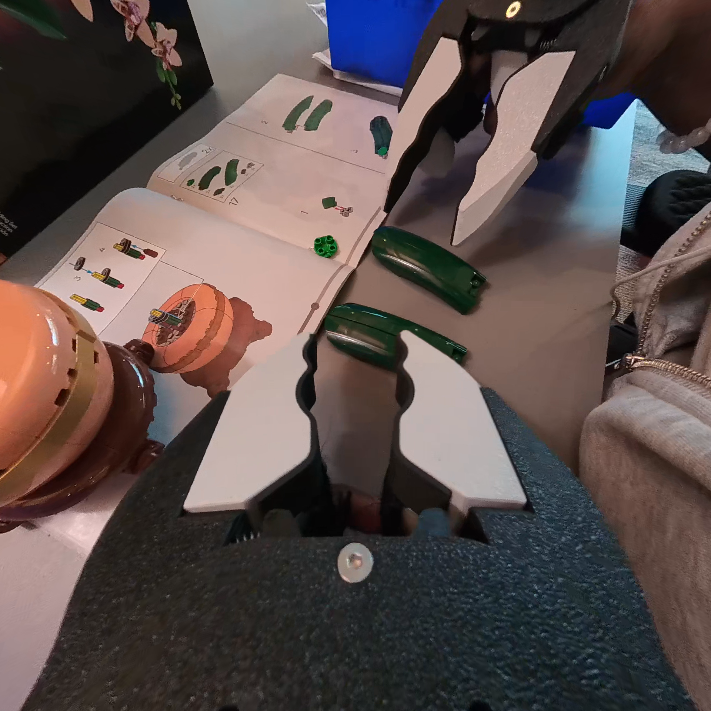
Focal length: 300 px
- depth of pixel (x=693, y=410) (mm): 112
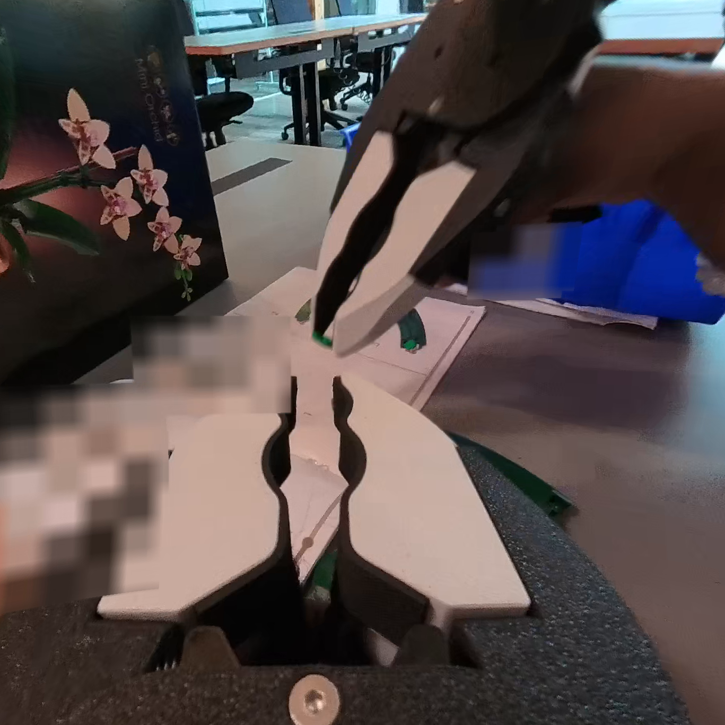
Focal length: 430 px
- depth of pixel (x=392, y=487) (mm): 84
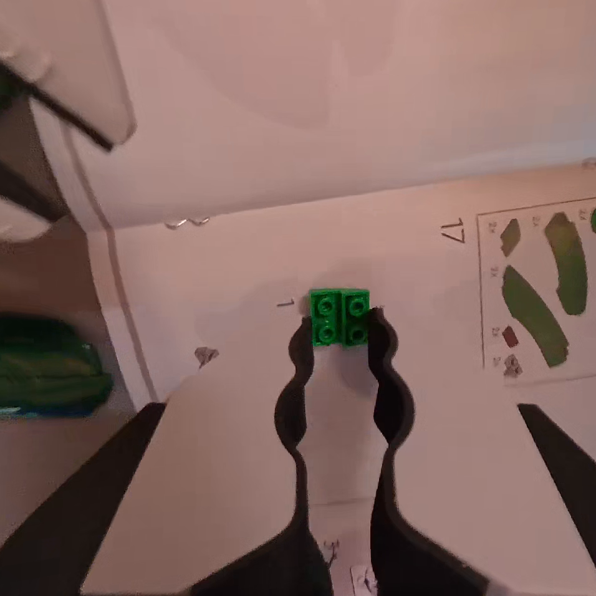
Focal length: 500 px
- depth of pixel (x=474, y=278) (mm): 144
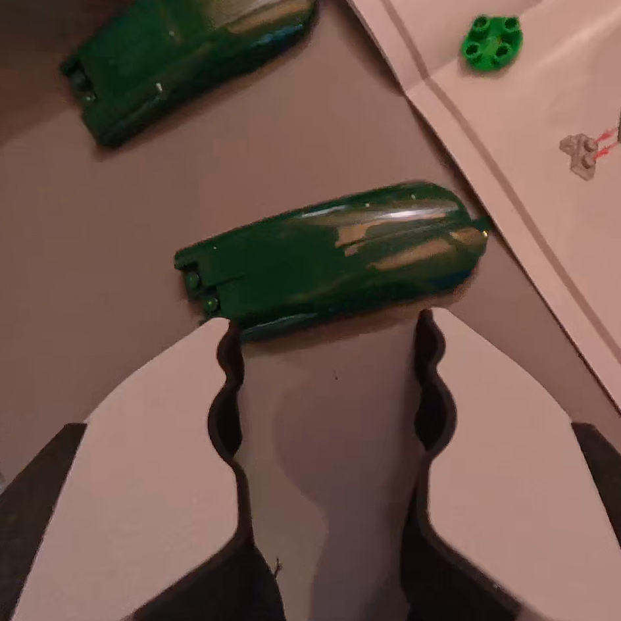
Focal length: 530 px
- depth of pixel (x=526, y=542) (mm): 67
